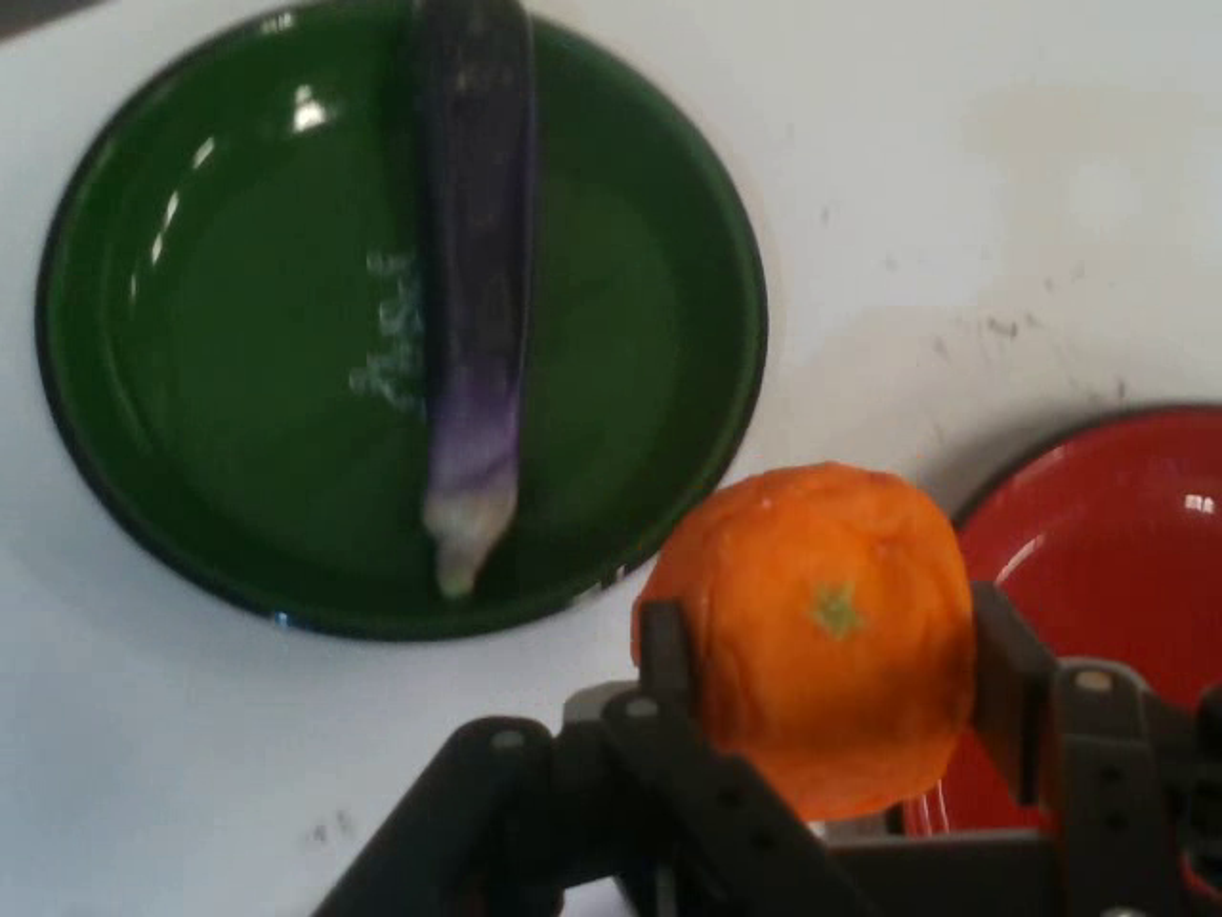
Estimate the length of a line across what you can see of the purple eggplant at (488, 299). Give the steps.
Real size ≈ 3.2 cm
Opposite edges: (426, 299), (527, 299)
Size in the image = 527 − 426 = 101 px
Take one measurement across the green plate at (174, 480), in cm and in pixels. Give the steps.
Real size ≈ 22.0 cm
Opposite edges: (40, 269), (761, 375)
Size in the image = √((761 − 40)² + (375 − 269)²) = 729 px
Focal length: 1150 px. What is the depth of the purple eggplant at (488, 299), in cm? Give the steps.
Distance = focal length × real size ÷ size in the image = 1150 × 3.2 ÷ 101 = 36.4 cm
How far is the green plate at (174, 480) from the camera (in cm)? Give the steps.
Distance = focal length × real size ÷ size in the image = 1150 × 22.0 ÷ 729 = 34.7 cm
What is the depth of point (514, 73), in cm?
36.3
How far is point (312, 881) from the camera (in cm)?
33.6
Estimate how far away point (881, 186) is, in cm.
43.2
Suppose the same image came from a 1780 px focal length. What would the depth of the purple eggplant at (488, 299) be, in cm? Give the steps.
Distance = focal length × real size ÷ size in the image = 1780 × 3.2 ÷ 101 = 56.4 cm
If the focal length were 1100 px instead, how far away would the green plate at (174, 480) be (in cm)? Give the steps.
Distance = focal length × real size ÷ size in the image = 1100 × 22.0 ÷ 729 = 33.2 cm
